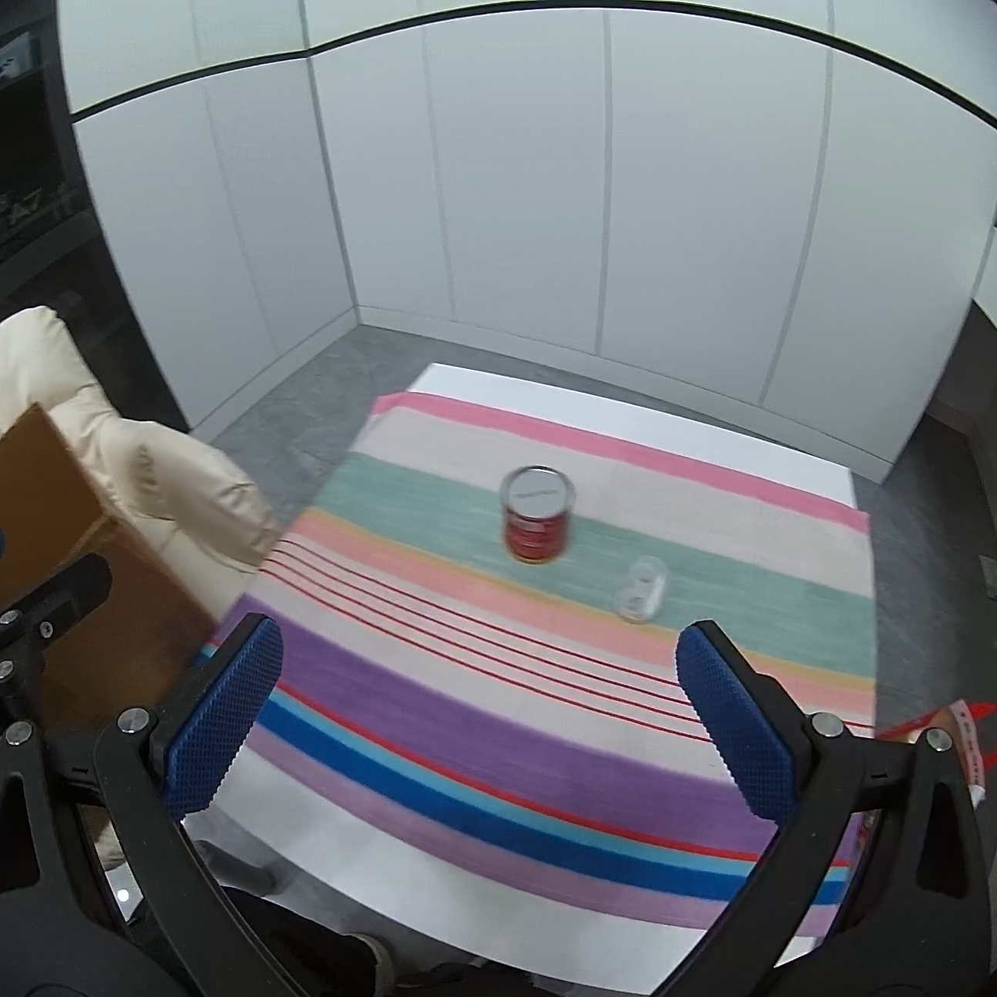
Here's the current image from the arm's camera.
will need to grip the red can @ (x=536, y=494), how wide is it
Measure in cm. 5.1
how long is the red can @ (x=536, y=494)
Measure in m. 0.079
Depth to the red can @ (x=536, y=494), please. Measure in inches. 14.5
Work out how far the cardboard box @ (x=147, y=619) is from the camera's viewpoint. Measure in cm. 28.5
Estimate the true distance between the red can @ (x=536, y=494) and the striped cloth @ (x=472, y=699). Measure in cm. 16.3
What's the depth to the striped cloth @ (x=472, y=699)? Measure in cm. 31.8
